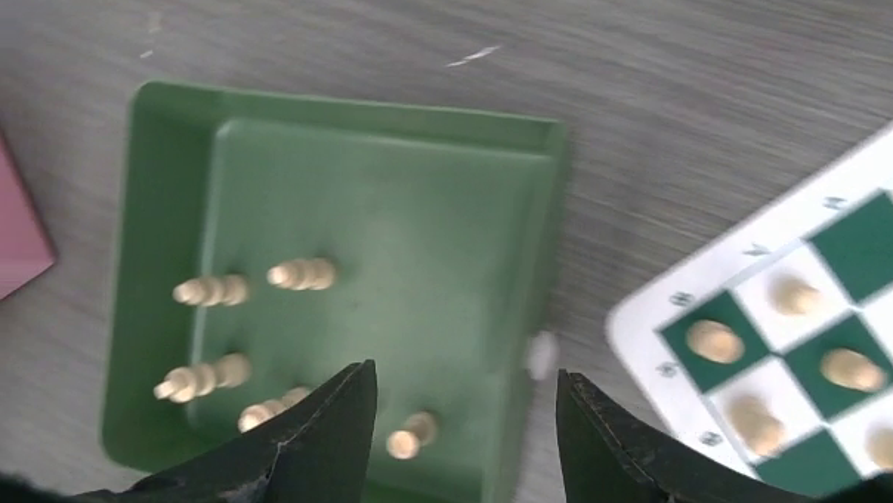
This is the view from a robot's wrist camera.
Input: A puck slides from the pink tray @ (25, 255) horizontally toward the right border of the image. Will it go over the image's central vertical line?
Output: Yes
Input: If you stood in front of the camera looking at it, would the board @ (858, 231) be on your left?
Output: Yes
